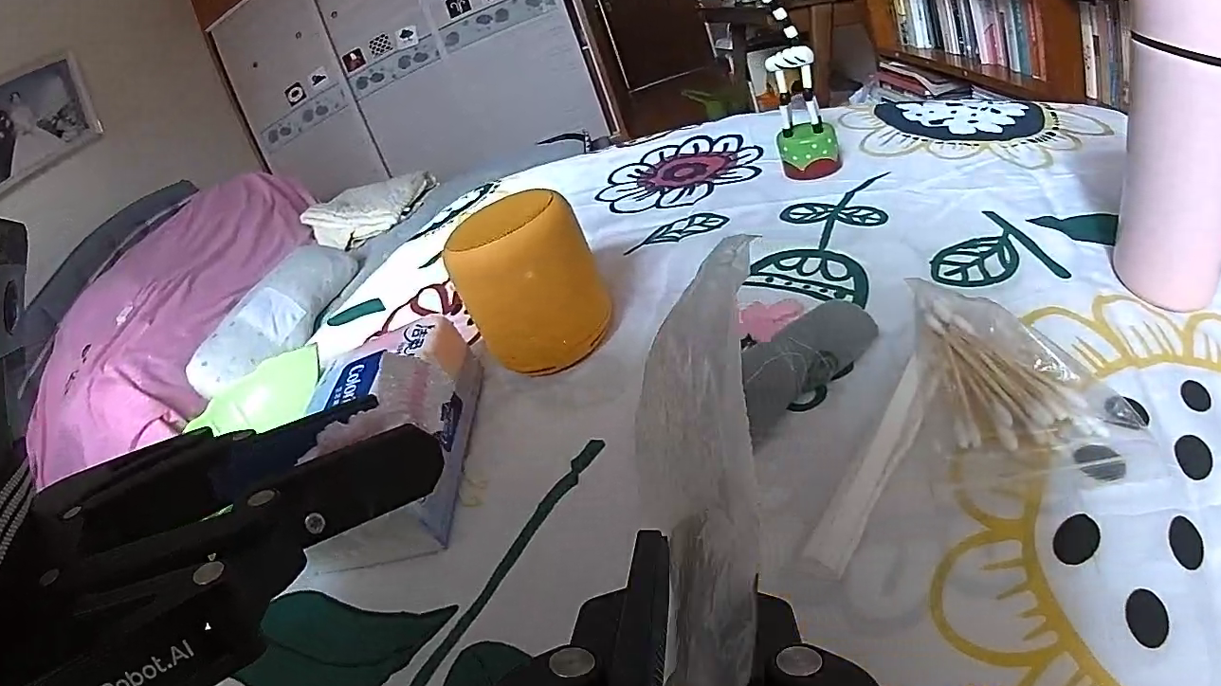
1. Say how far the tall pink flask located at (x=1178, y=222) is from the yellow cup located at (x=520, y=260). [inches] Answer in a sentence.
The segment joining the tall pink flask located at (x=1178, y=222) and the yellow cup located at (x=520, y=260) has a length of 12.1 in.
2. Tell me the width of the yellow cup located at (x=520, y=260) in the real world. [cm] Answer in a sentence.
For the yellow cup located at (x=520, y=260), the width is 6.8 cm.
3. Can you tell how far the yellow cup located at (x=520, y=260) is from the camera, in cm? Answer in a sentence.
The distance between the lens and the yellow cup located at (x=520, y=260) is 25.6 cm.
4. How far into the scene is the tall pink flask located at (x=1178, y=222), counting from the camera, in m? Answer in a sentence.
The tall pink flask located at (x=1178, y=222) is at a depth of 0.186 m.
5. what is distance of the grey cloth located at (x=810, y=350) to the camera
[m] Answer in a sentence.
The range from the camera to the grey cloth located at (x=810, y=350) is 0.228 m.
